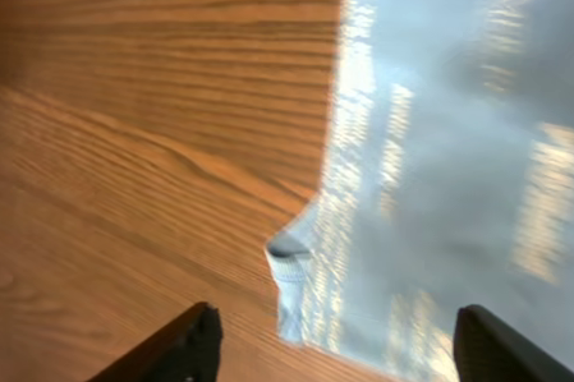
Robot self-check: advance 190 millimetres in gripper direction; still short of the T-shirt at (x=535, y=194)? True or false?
False.

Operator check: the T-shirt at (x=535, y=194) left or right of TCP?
Right.

